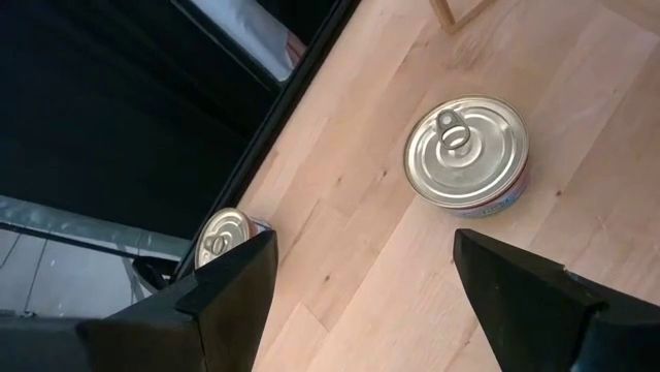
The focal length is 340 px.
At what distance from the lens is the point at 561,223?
0.740 ft

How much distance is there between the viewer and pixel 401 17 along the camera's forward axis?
37.5cm

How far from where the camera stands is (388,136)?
13.01 inches

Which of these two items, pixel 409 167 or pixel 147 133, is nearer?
pixel 409 167

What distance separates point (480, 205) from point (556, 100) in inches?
4.28

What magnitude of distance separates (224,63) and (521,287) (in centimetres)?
132.1

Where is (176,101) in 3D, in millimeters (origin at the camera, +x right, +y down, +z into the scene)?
(-540, -304, 1152)

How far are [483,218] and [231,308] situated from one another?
0.229m

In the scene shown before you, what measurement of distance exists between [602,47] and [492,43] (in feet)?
0.268

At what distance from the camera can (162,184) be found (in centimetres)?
121.7

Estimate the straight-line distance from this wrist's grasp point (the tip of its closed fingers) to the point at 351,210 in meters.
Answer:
0.218

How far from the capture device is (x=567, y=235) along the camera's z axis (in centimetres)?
22.2

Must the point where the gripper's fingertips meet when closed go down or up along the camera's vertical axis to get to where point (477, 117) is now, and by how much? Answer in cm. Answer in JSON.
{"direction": "up", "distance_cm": 7.1}

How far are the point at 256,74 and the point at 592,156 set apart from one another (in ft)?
4.171

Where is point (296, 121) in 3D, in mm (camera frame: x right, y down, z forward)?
(-45, -85, 417)

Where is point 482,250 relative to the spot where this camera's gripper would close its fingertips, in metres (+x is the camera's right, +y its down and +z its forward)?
(0.029, -0.003, -0.022)

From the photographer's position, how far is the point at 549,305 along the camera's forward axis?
0.211 ft

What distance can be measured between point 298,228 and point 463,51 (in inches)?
9.44

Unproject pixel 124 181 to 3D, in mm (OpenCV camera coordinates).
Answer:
(-706, -28, 1124)

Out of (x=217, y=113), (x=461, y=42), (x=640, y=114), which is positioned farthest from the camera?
(x=217, y=113)

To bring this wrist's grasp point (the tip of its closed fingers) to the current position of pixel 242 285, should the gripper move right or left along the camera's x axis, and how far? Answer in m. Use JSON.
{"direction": "left", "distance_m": 0.031}

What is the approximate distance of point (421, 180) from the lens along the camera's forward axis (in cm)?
24.8

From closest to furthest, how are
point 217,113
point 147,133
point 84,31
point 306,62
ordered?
point 306,62
point 84,31
point 147,133
point 217,113

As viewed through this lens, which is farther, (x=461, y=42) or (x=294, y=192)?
(x=294, y=192)

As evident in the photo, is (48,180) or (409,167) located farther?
(48,180)

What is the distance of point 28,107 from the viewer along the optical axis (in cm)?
89.7

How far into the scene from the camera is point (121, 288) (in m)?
2.253
